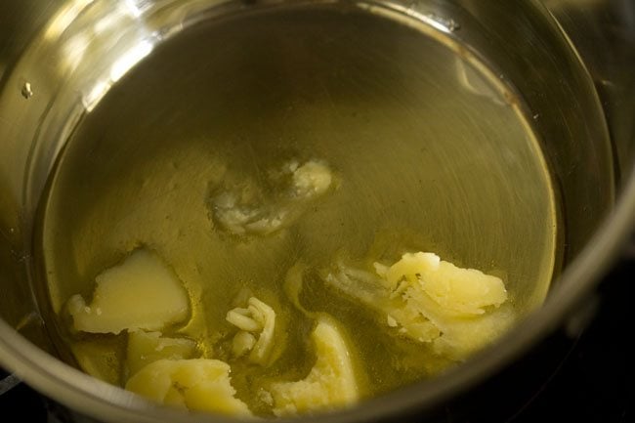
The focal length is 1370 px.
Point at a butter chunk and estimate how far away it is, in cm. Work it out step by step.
Location: (432, 301)
Endpoints: (326, 274), (510, 322)
Apparent size = √((510 − 326)² + (322 − 274)²) = 190 px
Physical size ≈ 5.3 cm
Distance = focal length × physical size ÷ apparent size = 1370 × 5.3 ÷ 190 = 38.2 cm
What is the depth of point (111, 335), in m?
0.393
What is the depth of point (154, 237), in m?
0.415
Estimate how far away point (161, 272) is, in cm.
40.3
